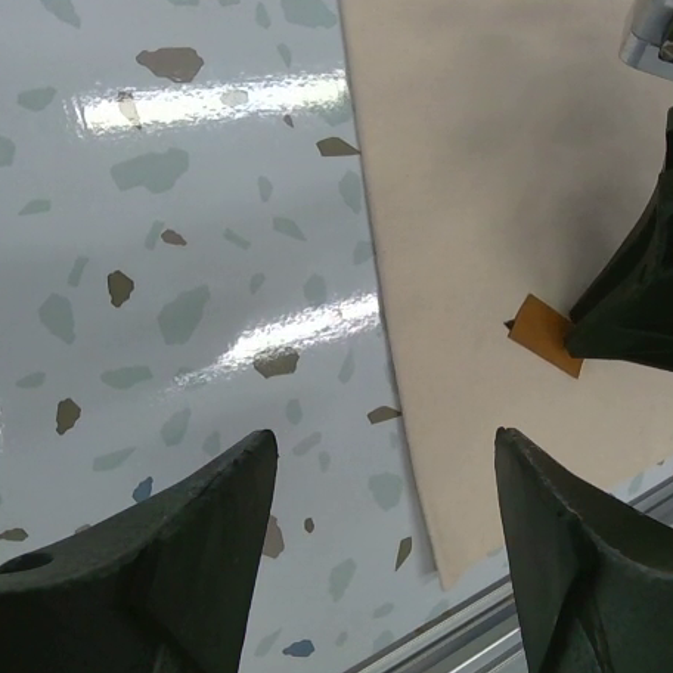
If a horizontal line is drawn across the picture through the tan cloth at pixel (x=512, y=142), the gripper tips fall below it.
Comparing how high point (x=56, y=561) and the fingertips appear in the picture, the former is lower.
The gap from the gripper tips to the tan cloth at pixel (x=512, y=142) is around 178 millimetres.
